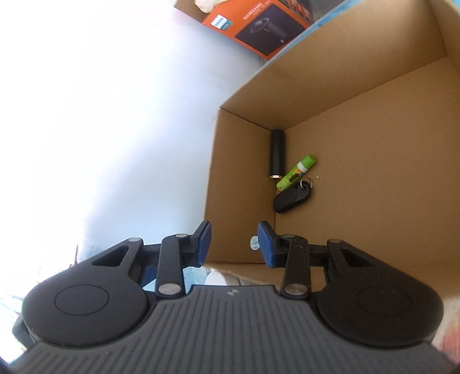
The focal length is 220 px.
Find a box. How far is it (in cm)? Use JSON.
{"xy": [374, 101], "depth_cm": 20.4}
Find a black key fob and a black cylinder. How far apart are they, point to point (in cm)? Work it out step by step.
Black key fob: at (292, 198), depth ≈ 27.1 cm
Black cylinder: at (277, 154), depth ≈ 31.4 cm
Offset in the image plane ≈ 6.2 cm
Depth offset = 31.4 - 27.1 = 4.3 cm
Straight-line distance = √(offset in the image plane² + depth offset²) = √(6.2² + 4.3²) = 7.5 cm
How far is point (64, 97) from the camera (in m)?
0.66
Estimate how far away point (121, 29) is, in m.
0.83
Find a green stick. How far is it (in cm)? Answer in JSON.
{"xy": [296, 172], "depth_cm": 27.5}
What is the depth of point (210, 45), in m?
1.13
